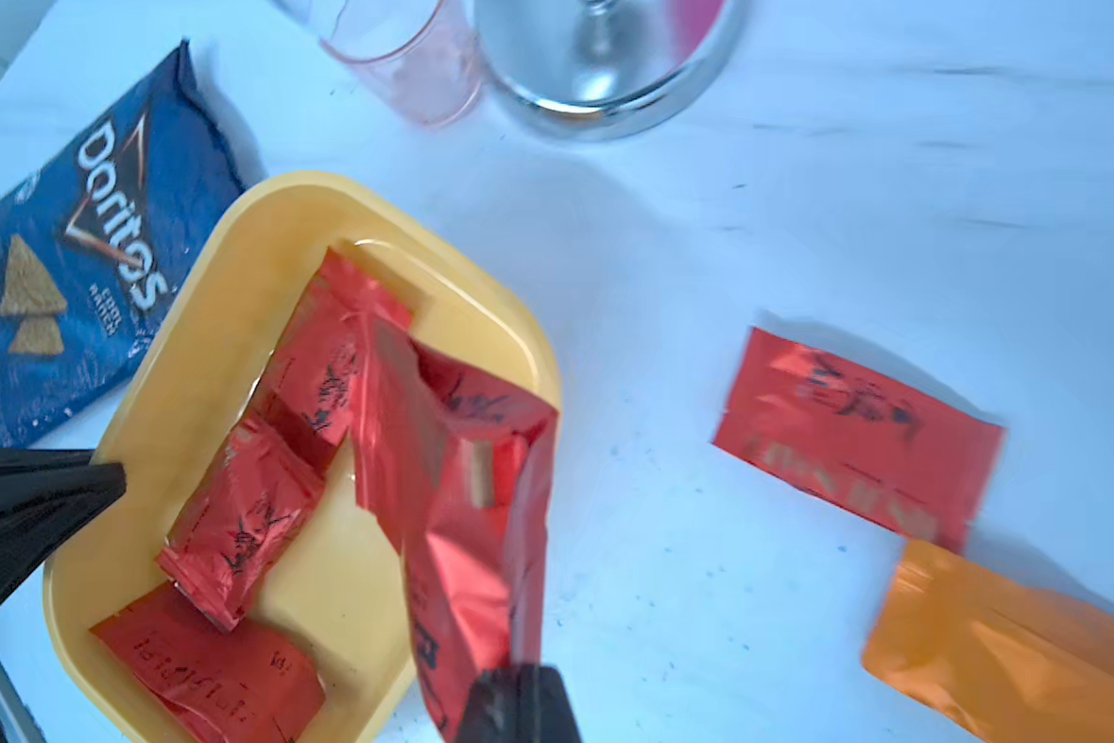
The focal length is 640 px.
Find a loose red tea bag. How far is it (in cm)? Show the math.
Location: (858, 443)
Opposite edges: (831, 501), (884, 376)
Size in pixels = sqrt((884 - 831)^2 + (501 - 376)^2) = 136 px
True size ≈ 5.5 cm
Distance from the camera = focal length * true size / size in pixels = 640 * 5.5 / 136 = 25.9 cm
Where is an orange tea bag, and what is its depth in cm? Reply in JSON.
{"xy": [1076, 698], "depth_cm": 22.6}
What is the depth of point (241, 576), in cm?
30.2
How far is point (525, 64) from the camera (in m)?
0.341
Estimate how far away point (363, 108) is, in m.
0.391
